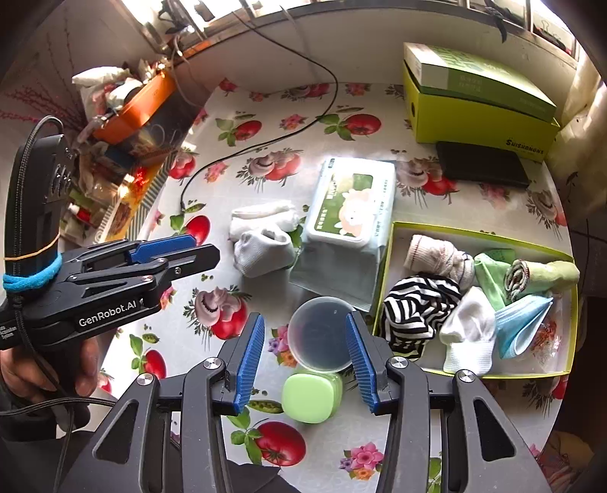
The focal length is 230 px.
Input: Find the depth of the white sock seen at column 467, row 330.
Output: 18 cm
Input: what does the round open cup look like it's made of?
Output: It looks like translucent plastic.
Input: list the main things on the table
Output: There's a pack of wipes, white socks, a clear cup, a light green lidded item, a flat black item, a stacked green box and an open box of socks and cloth items.
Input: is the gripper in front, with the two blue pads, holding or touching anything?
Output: Not clearly holding anything; a clear cup is between the jaws
